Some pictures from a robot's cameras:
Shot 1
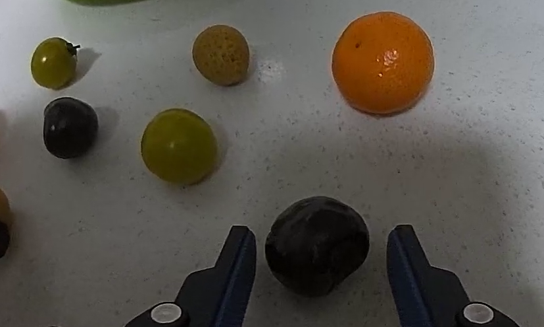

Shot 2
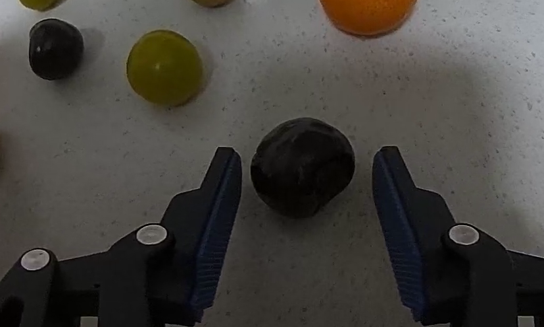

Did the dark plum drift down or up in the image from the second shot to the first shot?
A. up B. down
B
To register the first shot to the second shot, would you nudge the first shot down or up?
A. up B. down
A
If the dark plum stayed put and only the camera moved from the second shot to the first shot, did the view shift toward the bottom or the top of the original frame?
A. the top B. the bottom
A
